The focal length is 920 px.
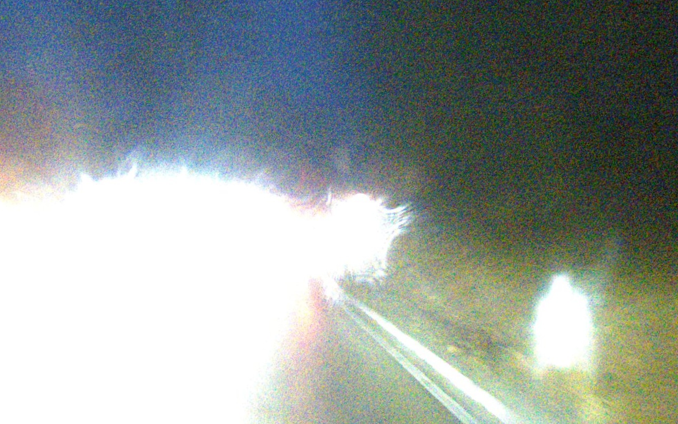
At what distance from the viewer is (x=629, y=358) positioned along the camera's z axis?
27.6 feet

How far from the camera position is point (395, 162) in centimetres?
3333

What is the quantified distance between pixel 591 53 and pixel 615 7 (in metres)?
2.77

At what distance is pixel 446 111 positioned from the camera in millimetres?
33312

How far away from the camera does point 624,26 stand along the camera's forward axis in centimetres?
1683

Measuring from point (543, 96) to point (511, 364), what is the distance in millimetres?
15227

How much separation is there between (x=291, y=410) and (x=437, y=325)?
6387 mm

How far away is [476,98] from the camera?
3138cm

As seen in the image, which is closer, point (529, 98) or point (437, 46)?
point (529, 98)

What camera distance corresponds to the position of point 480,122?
27357 mm

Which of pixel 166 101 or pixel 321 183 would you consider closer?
pixel 321 183

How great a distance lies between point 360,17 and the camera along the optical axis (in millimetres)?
24785

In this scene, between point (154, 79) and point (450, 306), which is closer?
point (450, 306)

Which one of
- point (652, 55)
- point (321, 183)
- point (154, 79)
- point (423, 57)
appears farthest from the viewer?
point (154, 79)

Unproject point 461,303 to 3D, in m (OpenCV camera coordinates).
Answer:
(2.20, 1.57, 16.65)

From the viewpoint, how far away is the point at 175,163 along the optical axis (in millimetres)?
69230

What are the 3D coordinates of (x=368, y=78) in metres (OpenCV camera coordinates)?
(1.06, -4.56, 33.06)

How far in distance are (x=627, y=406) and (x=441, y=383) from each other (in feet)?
6.67

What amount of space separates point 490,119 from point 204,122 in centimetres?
4889

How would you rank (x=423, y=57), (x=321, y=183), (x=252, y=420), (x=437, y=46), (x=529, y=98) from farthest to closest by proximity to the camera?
(x=321, y=183) → (x=423, y=57) → (x=437, y=46) → (x=529, y=98) → (x=252, y=420)

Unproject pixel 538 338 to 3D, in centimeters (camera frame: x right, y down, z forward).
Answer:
(179, 108, 839)

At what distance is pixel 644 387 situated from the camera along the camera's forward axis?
27.4ft

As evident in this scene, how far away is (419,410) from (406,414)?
13 cm
